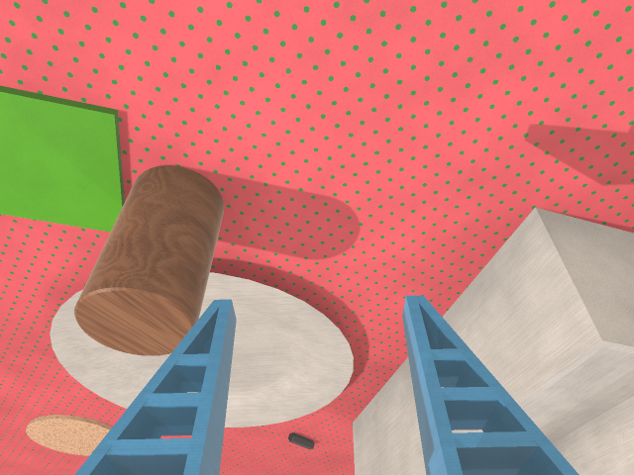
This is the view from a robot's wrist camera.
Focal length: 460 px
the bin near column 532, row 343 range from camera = 24.0 centimetres.
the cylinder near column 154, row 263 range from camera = 19.5 centimetres.
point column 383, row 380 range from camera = 40.6 centimetres.
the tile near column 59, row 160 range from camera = 23.6 centimetres.
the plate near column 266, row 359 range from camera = 37.5 centimetres.
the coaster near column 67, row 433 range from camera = 48.5 centimetres.
